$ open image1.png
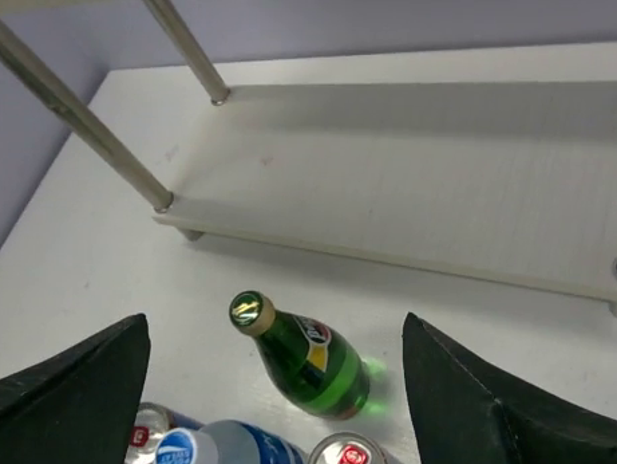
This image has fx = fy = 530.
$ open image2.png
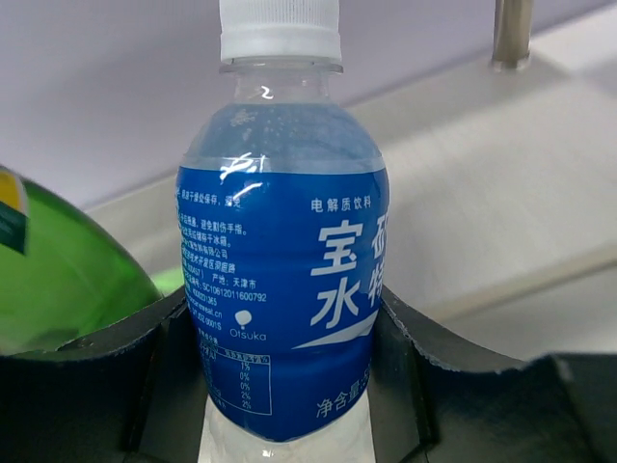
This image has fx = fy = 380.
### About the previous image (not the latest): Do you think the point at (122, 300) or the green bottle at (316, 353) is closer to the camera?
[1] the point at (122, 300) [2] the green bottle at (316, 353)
2

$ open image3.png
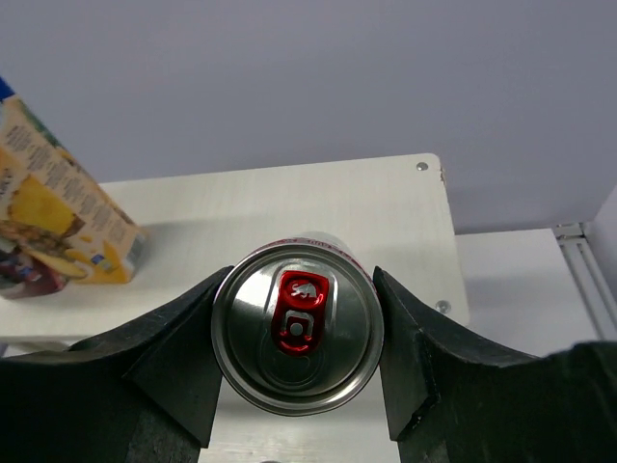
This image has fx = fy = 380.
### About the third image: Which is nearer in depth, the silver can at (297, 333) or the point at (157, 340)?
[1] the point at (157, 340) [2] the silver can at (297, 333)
1

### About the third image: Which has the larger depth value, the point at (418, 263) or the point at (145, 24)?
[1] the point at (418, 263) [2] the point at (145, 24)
2

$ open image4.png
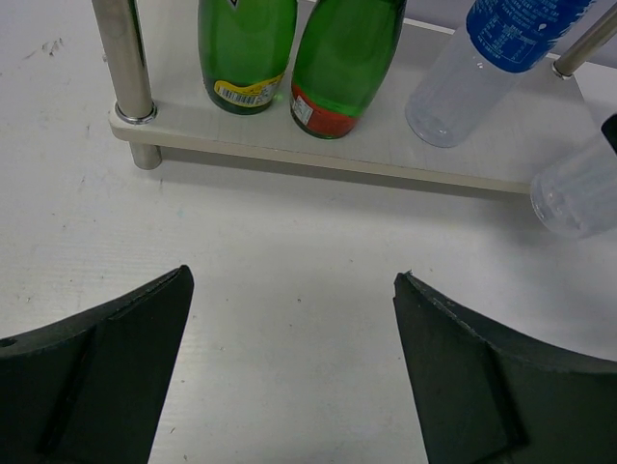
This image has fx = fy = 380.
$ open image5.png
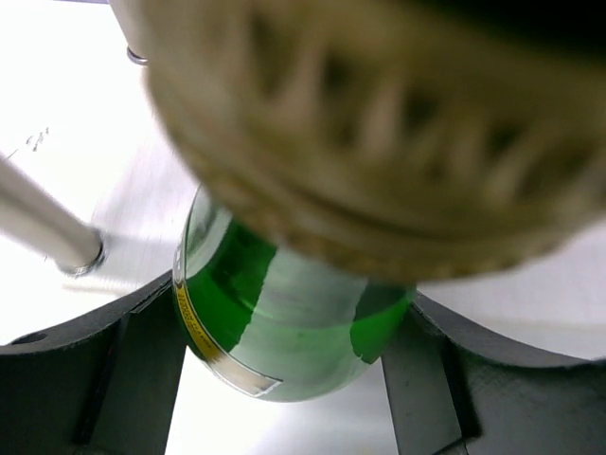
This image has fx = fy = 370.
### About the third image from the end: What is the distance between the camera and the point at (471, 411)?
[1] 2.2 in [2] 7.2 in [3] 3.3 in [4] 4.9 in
1

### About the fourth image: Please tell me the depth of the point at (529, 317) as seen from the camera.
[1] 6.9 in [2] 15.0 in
2

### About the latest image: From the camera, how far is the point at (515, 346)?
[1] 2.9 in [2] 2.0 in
1

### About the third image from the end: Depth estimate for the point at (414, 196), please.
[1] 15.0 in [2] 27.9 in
1

